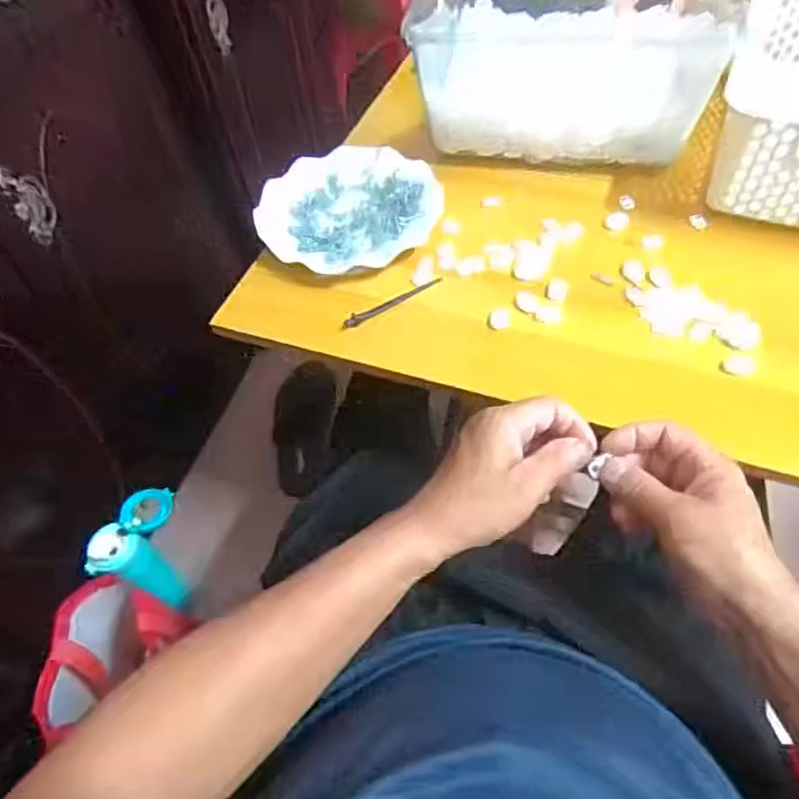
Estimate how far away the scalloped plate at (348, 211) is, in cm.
63.1
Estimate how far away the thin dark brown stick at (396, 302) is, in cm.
56.7
